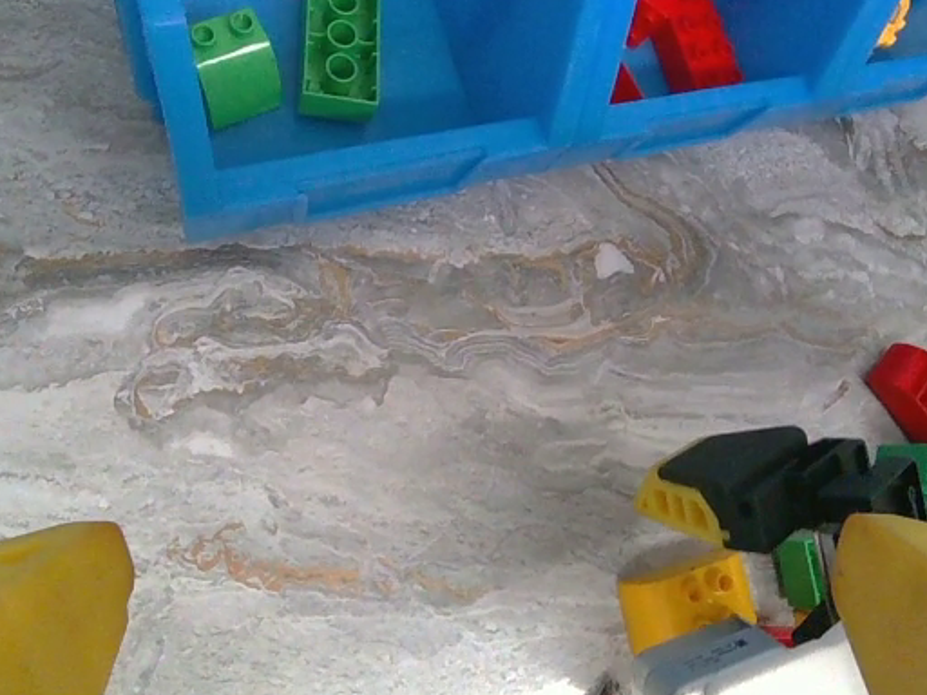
**If the green brick at [341, 37] should be pushed toward the yellow brick at [696, 594], do the fingers go on its right or left side in the camera image?
A: right
B: left**
B

**Panning a tight window horizontally from the yellow brick at [696, 594] toward the green brick at [341, 37]: is that a pan to the left or right?
A: right
B: left**
B

